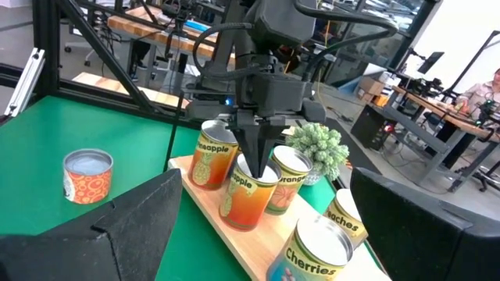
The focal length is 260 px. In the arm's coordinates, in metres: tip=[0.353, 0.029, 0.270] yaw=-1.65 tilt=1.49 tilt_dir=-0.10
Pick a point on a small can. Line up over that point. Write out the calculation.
Small can: pixel (216, 149)
Going straight down, the gripper lands: below the image
Offset right in the image ≈ -0.021 m
Offset up in the image ≈ 0.255 m
Image right, in the arm's axes = (cos(yaw), sin(yaw)) = (cos(-1.65), sin(-1.65)) = (-0.079, -0.997)
Image up, in the arm's axes = (-sin(yaw), cos(yaw)) = (0.997, -0.079)
Move = offset right * image right + offset up * image up = -0.021 * (-0.079, -0.997) + 0.255 * (0.997, -0.079) = (0.256, 0.001) m
Target = tip + move = (0.353, 0.029) + (0.256, 0.001) = (0.609, 0.030) m
Length of the move = sqrt(0.256^2 + 0.001^2) = 0.256 m
Lined up to begin with (within 0.02 m)? 0.256 >= 0.02, so no
